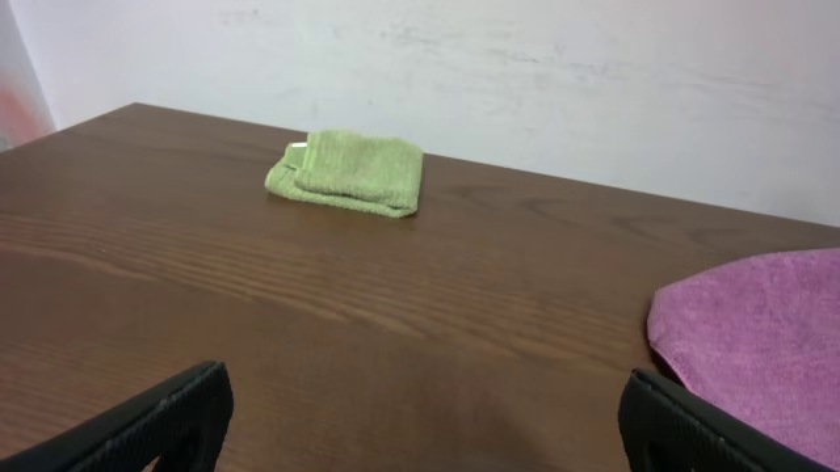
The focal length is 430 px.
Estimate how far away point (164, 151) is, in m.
0.535
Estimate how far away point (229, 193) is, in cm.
46.8
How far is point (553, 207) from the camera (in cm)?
52.8
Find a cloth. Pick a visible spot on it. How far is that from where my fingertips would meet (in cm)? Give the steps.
Where the fingertips would meet: pixel (419, 387), depth ~ 9.5 cm
Cloth: pixel (355, 171), depth ~ 48.2 cm
Forward = object depth - fingertip depth = 48.2 - 9.5 = 38.7 cm
Right of the fingertips ~ -7.7 cm
Down from the fingertips ~ -10.7 cm
Straight-line distance = sqrt(forward**2 + right**2 + down**2) = sqrt(38.7**2 + (-7.7)**2 + (-10.7)**2) = 40.9 cm
